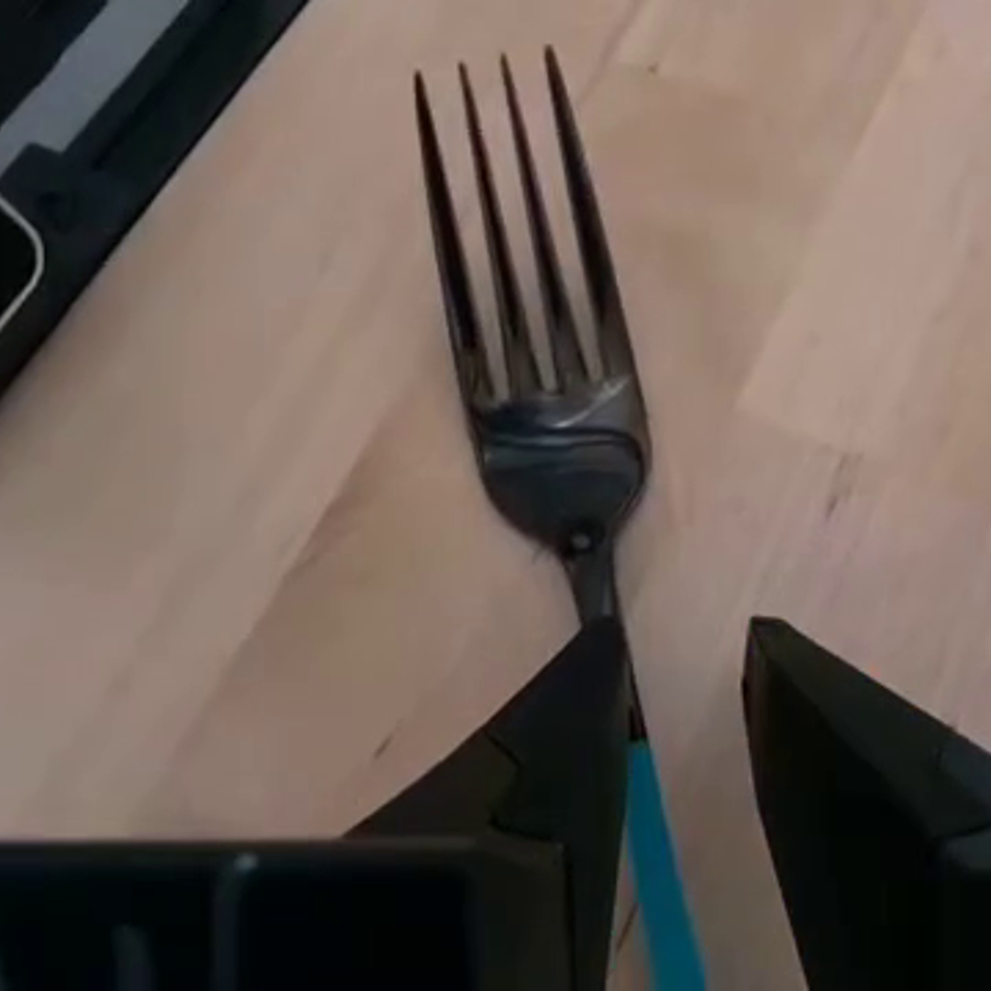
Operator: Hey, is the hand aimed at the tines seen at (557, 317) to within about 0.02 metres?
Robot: Nope
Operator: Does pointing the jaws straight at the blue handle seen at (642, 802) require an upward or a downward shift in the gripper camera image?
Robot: Down
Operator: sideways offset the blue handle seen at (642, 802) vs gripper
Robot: Left: 0.007 metres
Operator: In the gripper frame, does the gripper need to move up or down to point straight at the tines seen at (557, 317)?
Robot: Up
